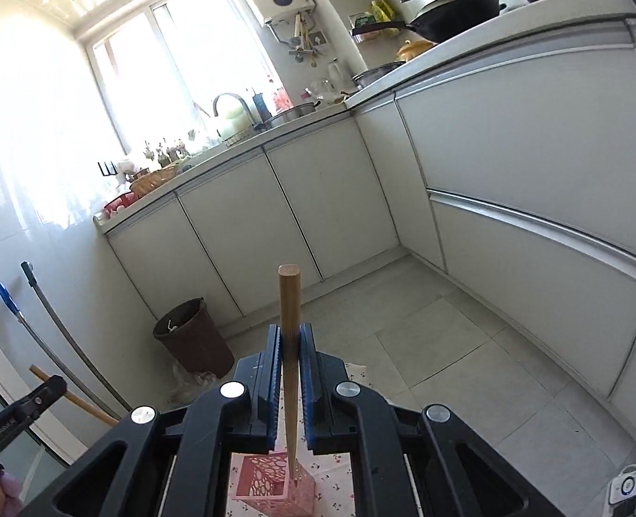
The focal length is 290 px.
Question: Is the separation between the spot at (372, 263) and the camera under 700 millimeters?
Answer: nope

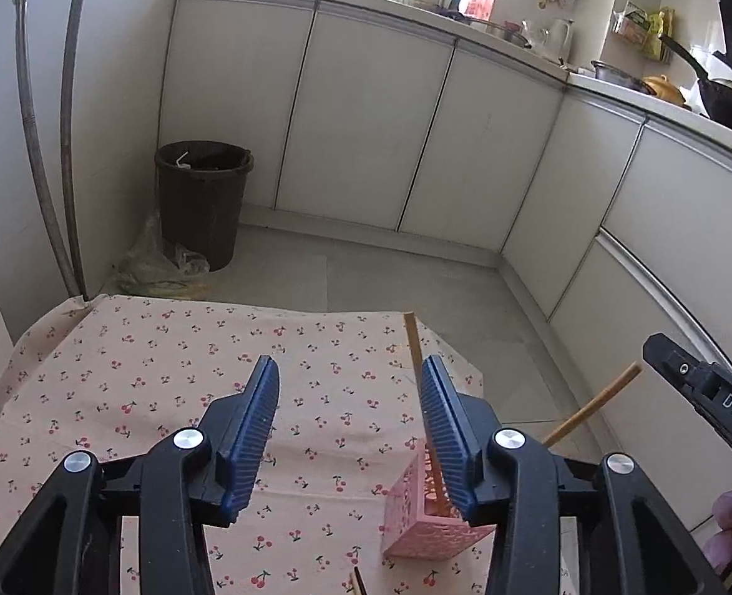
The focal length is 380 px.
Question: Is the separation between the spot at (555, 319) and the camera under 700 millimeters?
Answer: nope

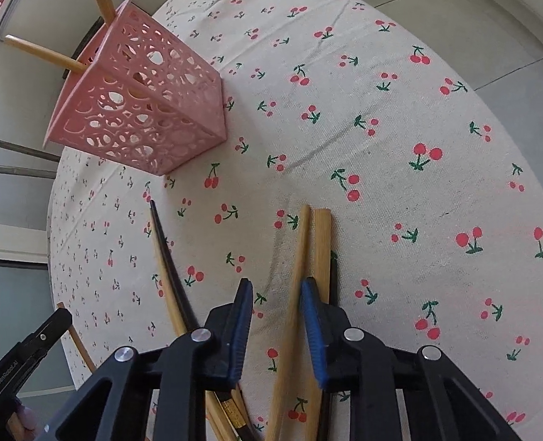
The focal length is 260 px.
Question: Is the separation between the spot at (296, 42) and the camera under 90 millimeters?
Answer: nope

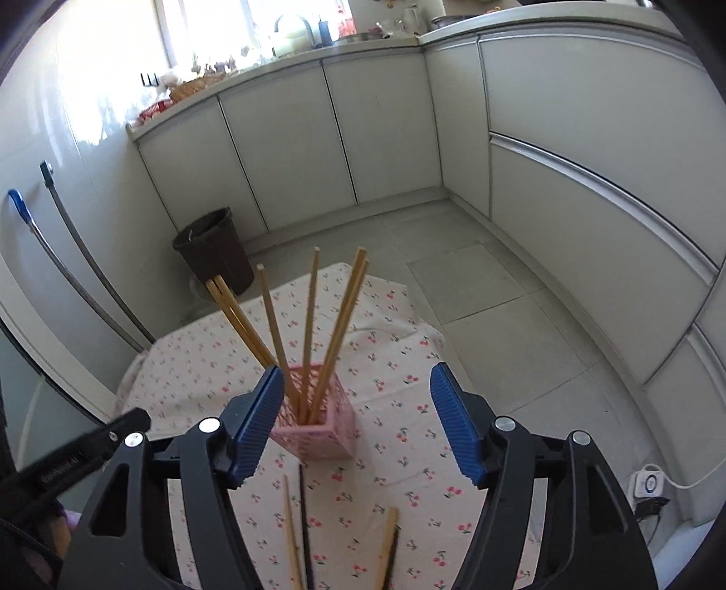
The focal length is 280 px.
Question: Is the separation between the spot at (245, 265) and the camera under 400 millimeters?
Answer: nope

